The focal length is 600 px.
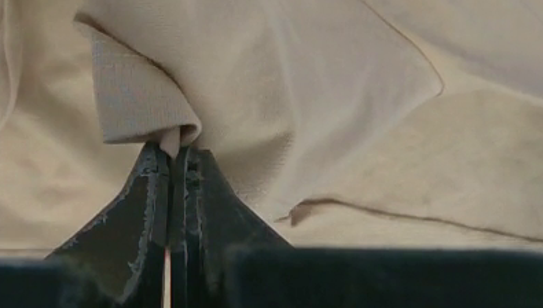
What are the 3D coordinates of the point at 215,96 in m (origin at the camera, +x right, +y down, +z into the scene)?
(-0.016, -0.016, 0.160)

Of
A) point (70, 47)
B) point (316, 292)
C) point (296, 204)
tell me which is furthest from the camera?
point (296, 204)

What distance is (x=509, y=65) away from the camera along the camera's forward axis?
367 mm

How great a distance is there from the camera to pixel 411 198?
1.305ft

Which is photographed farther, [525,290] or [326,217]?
[326,217]

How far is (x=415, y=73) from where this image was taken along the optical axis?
328 millimetres

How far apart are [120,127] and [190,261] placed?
69 millimetres

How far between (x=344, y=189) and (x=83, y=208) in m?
0.16

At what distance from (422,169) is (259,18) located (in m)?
0.25

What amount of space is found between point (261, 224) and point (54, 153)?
208 millimetres

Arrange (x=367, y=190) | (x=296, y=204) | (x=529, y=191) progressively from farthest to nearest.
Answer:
(x=529, y=191) → (x=367, y=190) → (x=296, y=204)

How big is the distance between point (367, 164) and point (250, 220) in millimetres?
278

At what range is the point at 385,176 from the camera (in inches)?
14.95

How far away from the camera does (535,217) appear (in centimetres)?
46.3

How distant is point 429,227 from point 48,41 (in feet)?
0.91

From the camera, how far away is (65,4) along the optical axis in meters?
0.25

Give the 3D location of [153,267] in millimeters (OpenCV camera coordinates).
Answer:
(-16, 15, 78)

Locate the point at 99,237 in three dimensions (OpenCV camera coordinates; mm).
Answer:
(-26, 12, 87)

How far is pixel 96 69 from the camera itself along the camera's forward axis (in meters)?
0.14

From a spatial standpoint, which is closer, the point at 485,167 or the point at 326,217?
the point at 326,217

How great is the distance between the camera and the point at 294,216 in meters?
0.35

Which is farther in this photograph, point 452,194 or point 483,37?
point 452,194

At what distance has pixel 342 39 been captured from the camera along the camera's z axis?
28.6cm
